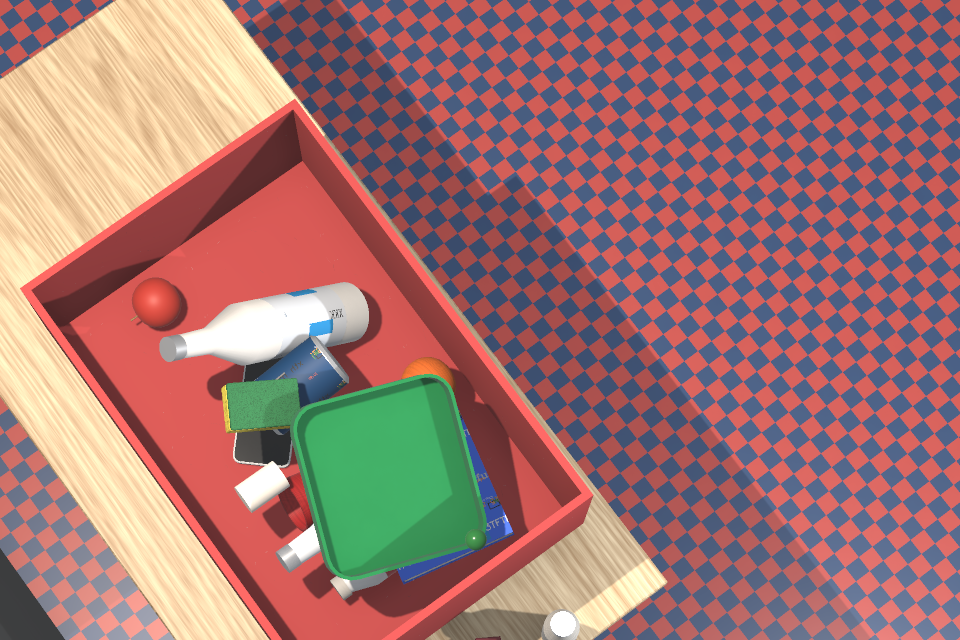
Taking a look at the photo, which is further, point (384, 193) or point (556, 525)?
point (384, 193)

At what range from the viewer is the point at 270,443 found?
127.35 inches

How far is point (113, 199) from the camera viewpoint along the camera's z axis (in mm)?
3315

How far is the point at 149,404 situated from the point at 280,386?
0.837ft

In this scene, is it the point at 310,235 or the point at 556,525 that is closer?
the point at 556,525

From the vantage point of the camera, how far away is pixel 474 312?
4.23 metres

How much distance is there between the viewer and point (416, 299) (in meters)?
3.21

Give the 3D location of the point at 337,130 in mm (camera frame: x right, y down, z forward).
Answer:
(-237, -315, 4295)

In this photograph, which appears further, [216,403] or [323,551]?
[216,403]

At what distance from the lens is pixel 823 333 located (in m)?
4.23

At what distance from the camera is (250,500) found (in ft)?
10.11

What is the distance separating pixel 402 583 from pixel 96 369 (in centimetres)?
47.3

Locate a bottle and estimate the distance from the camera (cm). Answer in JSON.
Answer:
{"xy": [275, 325], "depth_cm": 311.1}

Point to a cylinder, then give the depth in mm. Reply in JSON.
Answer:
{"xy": [262, 486], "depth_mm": 3085}

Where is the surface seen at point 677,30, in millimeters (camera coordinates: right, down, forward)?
(332, -487, 4343)

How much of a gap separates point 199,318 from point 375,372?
9.23 inches

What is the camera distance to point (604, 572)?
126.59 inches

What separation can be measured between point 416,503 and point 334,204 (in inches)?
17.47

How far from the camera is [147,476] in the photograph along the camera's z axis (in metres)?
3.23
